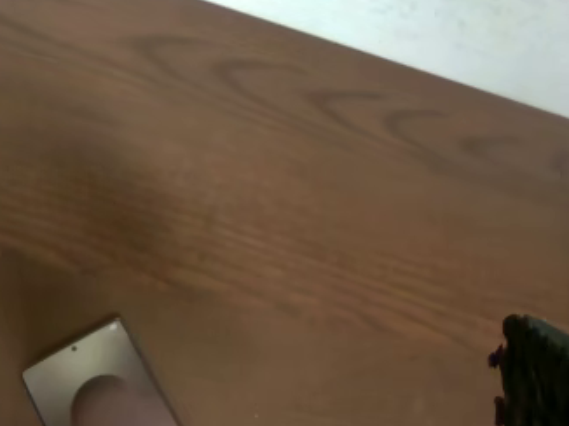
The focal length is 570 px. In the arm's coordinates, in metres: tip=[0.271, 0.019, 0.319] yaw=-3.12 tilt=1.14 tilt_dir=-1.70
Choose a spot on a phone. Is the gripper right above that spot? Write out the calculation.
Phone: pixel (98, 400)
Spot straight below the gripper: below the picture
Error right in the picture ≈ 0.019 m
Error up in the picture ≈ 0.065 m
Picture right, in the arm's axes = (cos(yaw), sin(yaw)) = (cos(-3.12), sin(-3.12)) = (-1.000, -0.022)
Picture up, in the arm's axes = (-sin(yaw), cos(yaw)) = (0.022, -1.000)
Move = error right × picture right + error up × picture up = 0.019 × (-1.000, -0.022) + 0.065 × (0.022, -1.000) = (-0.018, -0.065) m
New position = tip + move = (0.271, 0.019) + (-0.018, -0.065) = (0.253, -0.046) m
Length of the move = √((-0.018)² + (-0.065)²) = 0.067 m
Lined up (within 0.02 m)? 0.067 ≥ 0.02, so no
